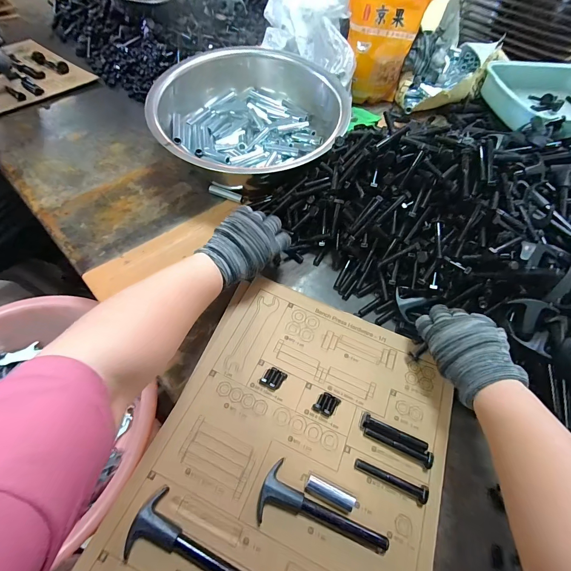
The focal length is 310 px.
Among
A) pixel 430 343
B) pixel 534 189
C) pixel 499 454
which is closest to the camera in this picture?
pixel 499 454

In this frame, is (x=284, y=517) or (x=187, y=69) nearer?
(x=284, y=517)

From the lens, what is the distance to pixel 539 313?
14.82 inches

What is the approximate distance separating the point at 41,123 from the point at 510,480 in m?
0.976

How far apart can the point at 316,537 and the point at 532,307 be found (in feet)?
1.184

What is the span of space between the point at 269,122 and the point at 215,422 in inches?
22.35

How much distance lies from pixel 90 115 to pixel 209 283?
0.640 m

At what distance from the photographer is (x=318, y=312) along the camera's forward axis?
43.9cm

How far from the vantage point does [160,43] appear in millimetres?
785

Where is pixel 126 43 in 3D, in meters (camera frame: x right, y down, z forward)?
(-0.415, -0.632, 0.803)

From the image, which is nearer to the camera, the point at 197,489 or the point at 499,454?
the point at 499,454

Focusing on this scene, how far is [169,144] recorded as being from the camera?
0.491m

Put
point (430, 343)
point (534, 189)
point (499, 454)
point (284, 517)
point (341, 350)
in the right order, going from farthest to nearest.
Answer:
point (534, 189) > point (341, 350) > point (430, 343) > point (284, 517) > point (499, 454)

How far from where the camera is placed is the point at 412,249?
43.4 centimetres

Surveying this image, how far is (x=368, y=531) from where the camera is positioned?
0.991 feet

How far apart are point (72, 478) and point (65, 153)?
658mm

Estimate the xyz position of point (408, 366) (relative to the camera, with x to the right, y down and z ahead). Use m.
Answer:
(0.162, 0.107, 0.405)

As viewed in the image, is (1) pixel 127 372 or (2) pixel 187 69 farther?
(2) pixel 187 69

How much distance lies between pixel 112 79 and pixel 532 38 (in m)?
1.200

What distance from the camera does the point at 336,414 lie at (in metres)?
0.367

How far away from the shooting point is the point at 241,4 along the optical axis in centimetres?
106.0

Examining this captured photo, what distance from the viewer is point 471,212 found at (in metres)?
0.415

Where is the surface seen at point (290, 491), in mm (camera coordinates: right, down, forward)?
(5, 205, 307)
